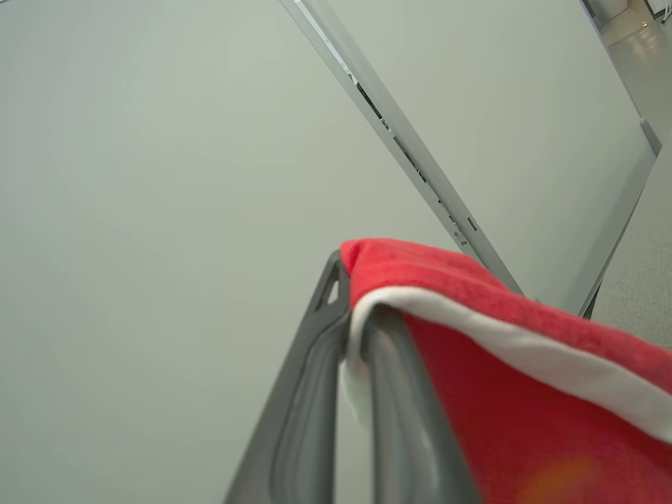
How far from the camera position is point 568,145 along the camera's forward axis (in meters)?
0.923

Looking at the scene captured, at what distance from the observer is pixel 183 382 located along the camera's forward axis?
1.594ft

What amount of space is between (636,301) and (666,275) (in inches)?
2.19

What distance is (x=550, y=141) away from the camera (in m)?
0.893

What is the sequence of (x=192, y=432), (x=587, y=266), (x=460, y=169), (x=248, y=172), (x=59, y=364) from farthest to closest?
(x=587, y=266) > (x=460, y=169) > (x=248, y=172) > (x=192, y=432) > (x=59, y=364)

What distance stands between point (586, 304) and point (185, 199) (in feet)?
3.296

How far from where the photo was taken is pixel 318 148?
61.2cm

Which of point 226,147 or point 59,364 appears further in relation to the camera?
point 226,147

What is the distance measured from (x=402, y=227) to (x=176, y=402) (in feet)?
1.582

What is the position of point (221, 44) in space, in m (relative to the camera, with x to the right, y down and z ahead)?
(-0.190, -0.345, 0.549)

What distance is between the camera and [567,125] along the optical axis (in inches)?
36.72

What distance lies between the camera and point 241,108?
55.5 cm

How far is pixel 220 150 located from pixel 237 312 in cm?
25.6

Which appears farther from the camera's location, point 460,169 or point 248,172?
point 460,169

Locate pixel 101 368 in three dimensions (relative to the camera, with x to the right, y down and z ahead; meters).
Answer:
(-0.306, 0.153, 0.445)

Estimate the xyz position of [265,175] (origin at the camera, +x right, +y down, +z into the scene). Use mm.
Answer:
(-116, -128, 565)

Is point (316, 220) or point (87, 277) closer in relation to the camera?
point (87, 277)

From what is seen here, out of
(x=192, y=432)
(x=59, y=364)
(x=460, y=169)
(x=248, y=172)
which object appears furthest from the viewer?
(x=460, y=169)

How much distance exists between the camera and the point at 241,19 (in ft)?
1.866

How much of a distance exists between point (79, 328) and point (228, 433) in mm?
251

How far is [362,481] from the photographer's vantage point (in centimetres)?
57.9

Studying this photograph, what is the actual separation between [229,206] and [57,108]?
26.1cm

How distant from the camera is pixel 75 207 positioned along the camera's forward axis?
447mm
